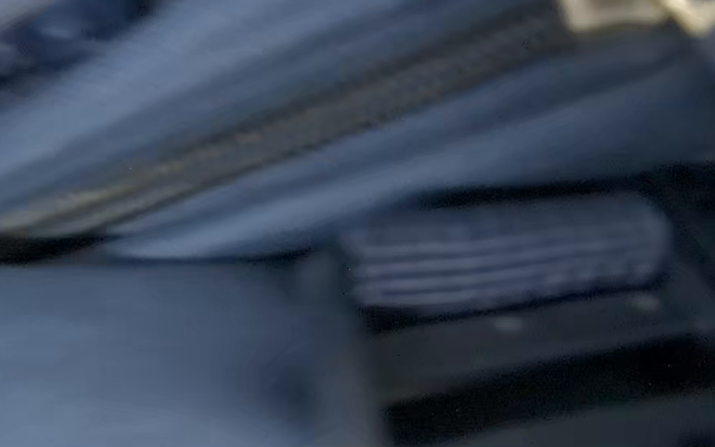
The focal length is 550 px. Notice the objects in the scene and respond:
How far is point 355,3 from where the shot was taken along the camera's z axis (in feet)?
0.189

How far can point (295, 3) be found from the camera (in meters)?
0.058

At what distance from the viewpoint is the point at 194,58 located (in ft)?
0.203

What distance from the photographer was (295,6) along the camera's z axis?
0.191 feet

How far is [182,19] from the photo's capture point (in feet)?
0.201
